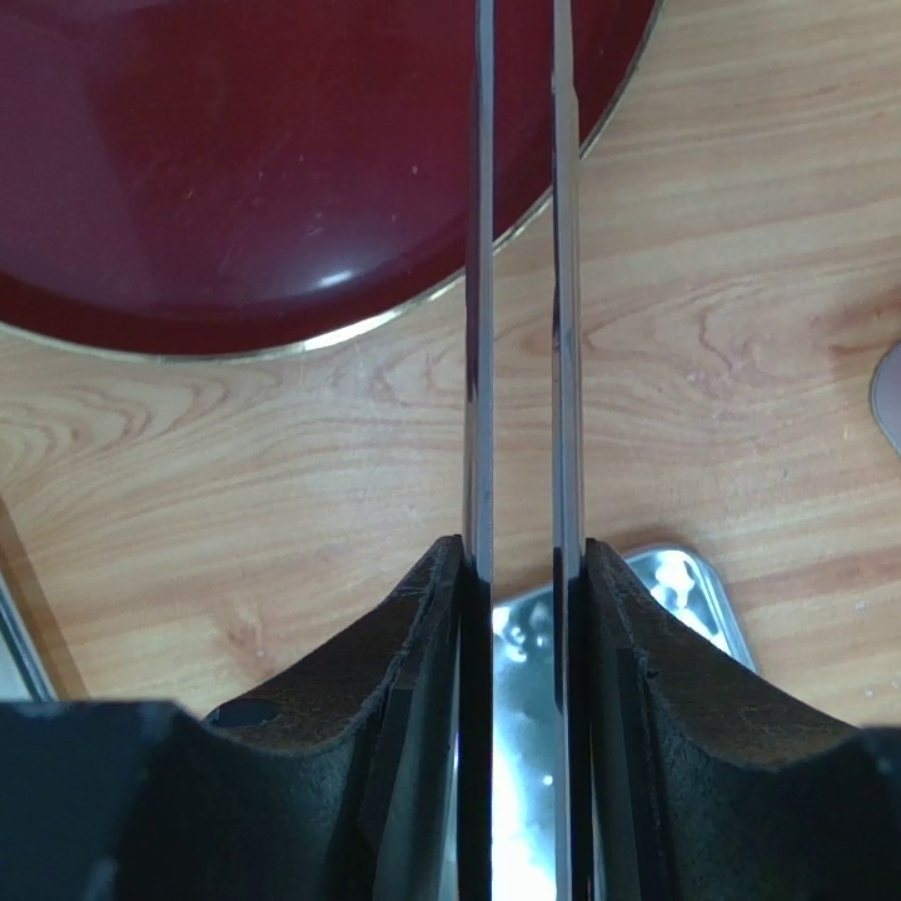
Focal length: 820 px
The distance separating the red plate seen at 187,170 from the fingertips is 18.9cm.
